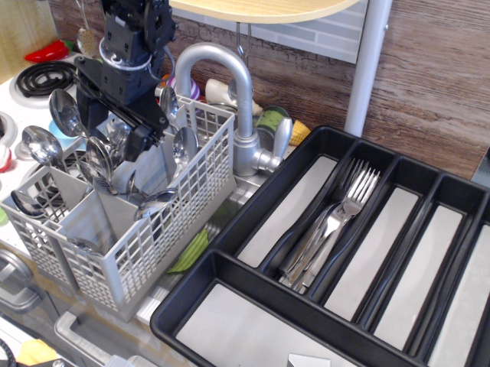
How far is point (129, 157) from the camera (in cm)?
43.2
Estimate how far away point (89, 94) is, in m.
0.41
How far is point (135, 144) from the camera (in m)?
0.41
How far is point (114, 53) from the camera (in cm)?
36.1
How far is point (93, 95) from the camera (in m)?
0.42
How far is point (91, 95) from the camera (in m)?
0.42
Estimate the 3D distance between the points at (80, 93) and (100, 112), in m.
0.04
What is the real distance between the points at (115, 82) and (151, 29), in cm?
6.5
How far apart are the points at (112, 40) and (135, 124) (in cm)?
7.9
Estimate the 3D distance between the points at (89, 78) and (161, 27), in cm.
9.4
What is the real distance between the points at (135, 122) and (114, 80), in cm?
4.4
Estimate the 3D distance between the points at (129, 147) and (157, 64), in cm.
7.9
